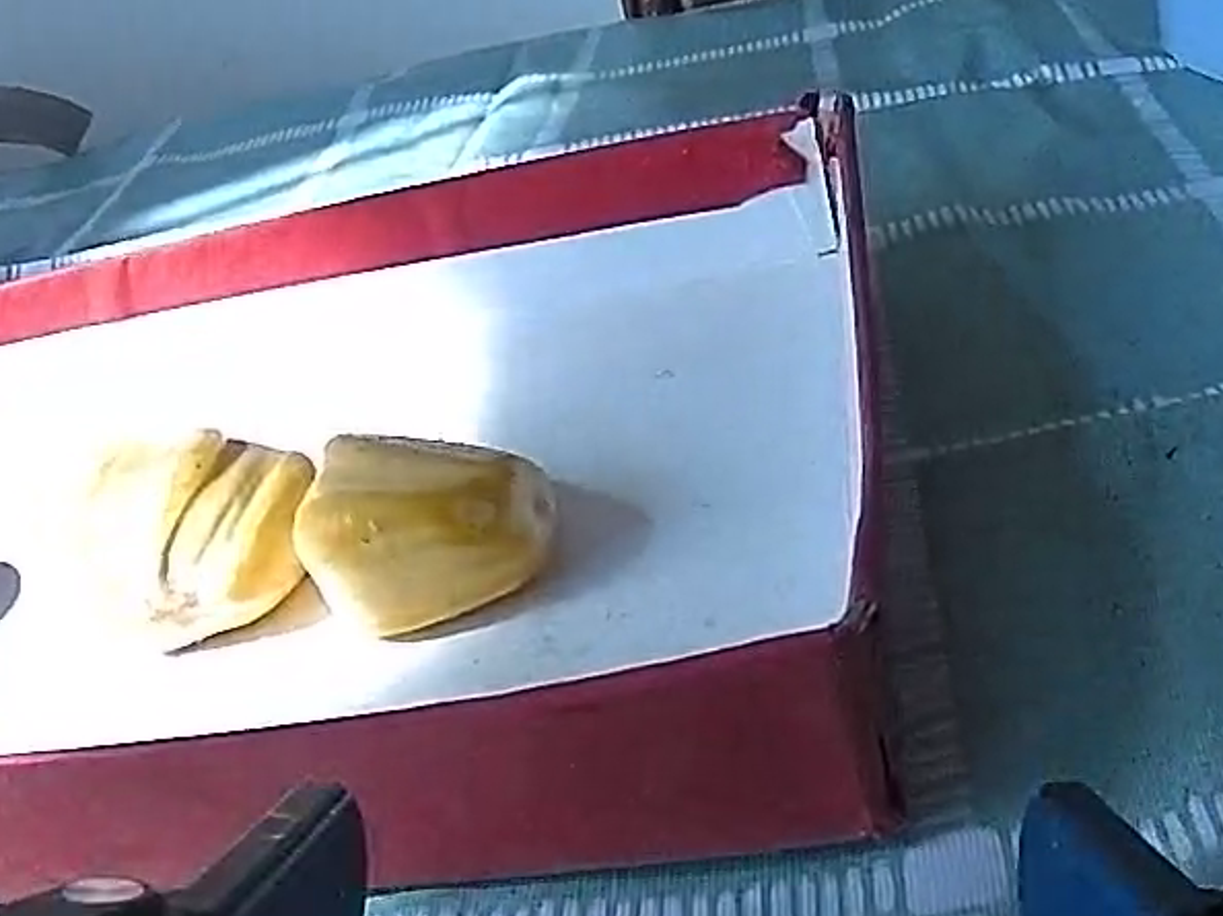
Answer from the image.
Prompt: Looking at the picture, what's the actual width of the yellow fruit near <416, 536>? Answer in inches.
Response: 1.7 inches.

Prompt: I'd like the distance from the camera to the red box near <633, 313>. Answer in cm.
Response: 33.9 centimetres.

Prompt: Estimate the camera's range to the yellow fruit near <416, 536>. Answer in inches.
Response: 9.7 inches.

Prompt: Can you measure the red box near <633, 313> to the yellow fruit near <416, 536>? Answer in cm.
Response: 10.7 centimetres.

